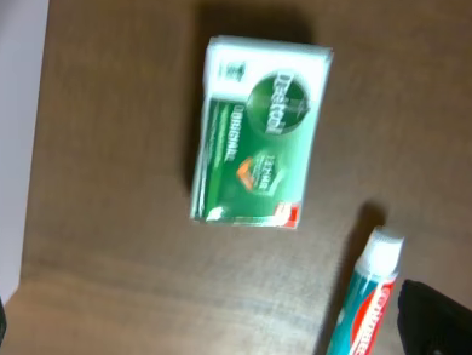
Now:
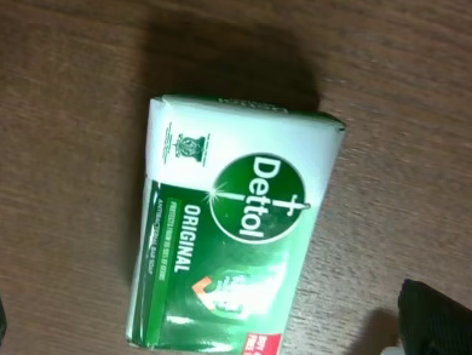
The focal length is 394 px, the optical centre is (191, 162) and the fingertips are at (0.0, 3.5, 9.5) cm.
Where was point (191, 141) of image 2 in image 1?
[235, 67]
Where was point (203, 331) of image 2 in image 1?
[245, 204]
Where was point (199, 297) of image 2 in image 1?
[241, 179]
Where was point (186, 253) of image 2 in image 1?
[233, 146]
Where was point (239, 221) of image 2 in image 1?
[266, 121]
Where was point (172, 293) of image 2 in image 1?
[223, 177]
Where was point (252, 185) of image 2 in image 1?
[273, 96]
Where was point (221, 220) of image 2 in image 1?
[255, 121]
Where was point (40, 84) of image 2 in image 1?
[128, 47]
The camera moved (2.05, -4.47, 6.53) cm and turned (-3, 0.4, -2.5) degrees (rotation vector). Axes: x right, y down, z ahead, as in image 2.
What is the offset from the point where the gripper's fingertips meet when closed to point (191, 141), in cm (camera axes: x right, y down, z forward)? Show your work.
In image 1: (235, 67)
Lens distortion: small
With the camera's turn undone = (235, 67) rotated by (3, -0.4, 2.5) degrees = (237, 47)
Parallax in y = 47 - 141 = -94 px
Pixels from centre = 47 - 162 = -115 px
Depth = (focal length * move down - pixels from centre * move ahead) / parallax = (394 * (-4.47) - (-115) * 6.53) / (-94) = (-1761.18 - (-750.95)) / (-94) = -1010.23 / (-94) = 10.7 cm
Right of the camera = (x - centre x) * depth / focal length = (191 - 191) * 10.7 / 394 = 0.0 cm
Down from the camera = (y - centre y) * depth / focal length = (141 - 162) * 10.7 / 394 = -0.6 cm
Offset = (right, down, depth) - fingertips = (0.0, -0.6, 10.7) - (0.0, 3.5, 9.5) = (0.0, -4.1, 1.2) cm
Between the fingers? no
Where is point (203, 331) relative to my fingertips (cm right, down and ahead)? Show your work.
In image 1: (245, 204)
Lens distortion: small
With the camera's turn undone = (245, 204) rotated by (3, -0.4, 2.5) degrees = (241, 185)
Parallax in y = 185 - 331 = -146 px
Pixels from centre = 185 - 162 = 23 px
Depth = (focal length * move down - pixels from centre * move ahead) / parallax = (394 * (-4.47) - 23 * 6.53) / (-146) = (-1761.18 - 150.19) / (-146) = -1911.37 / (-146) = 13.1 cm
Right of the camera = (x - centre x) * depth / focal length = (203 - 191) * 13.1 / 394 = 0.4 cm
Down from the camera = (y - centre y) * depth / focal length = (331 - 162) * 13.1 / 394 = 5.6 cm
Offset = (right, down, depth) - fingertips = (0.4, 5.6, 13.1) - (0.0, 3.5, 9.5) = (0.4, 2.1, 3.6) cm
Between the fingers? no
